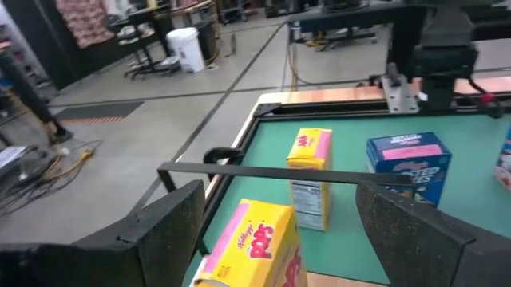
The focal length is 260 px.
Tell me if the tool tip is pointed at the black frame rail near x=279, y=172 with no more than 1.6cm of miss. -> no
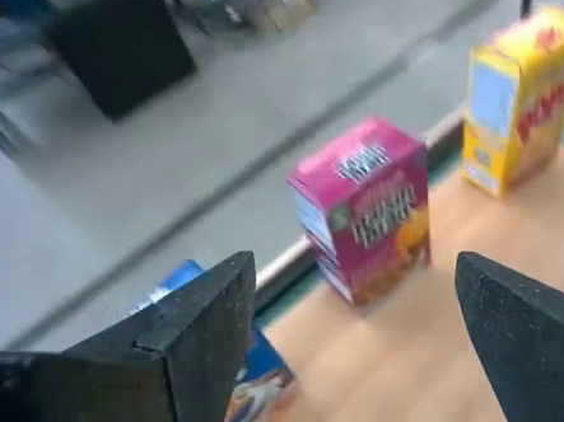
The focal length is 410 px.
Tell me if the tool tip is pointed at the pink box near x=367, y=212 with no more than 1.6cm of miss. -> no
